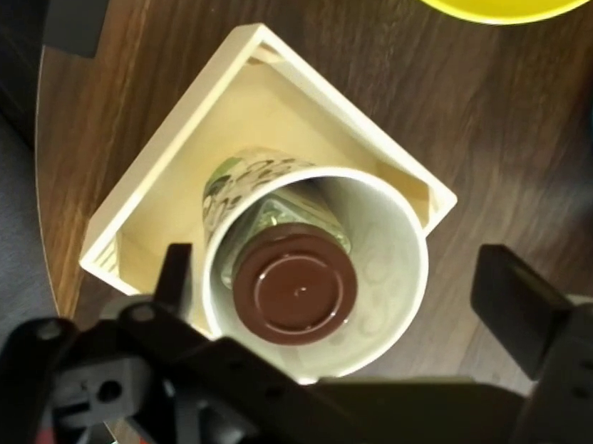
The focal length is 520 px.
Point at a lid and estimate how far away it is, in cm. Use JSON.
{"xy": [295, 280], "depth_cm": 18.2}
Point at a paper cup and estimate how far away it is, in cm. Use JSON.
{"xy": [370, 209], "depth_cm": 22.4}
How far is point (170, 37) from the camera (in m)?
0.27
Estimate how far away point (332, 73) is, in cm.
29.4
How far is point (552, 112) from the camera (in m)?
0.33
